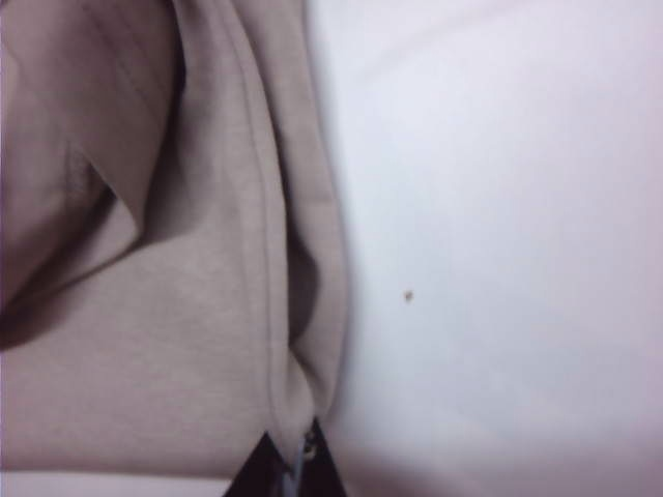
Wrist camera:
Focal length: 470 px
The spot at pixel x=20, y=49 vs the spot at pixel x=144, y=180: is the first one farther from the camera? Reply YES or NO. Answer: NO.
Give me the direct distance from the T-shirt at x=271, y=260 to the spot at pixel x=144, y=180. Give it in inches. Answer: 1.5 inches.
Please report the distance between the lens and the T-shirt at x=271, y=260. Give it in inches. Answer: 4.5 inches.
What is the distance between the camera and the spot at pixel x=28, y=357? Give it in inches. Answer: 6.7 inches.
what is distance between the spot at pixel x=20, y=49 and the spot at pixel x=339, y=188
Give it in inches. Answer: 2.7 inches.
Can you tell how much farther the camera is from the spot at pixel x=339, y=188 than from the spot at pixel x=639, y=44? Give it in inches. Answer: 1.0 inches.
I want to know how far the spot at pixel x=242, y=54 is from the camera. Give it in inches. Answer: 4.4 inches.
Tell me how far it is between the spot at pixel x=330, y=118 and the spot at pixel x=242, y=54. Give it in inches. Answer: 1.0 inches.
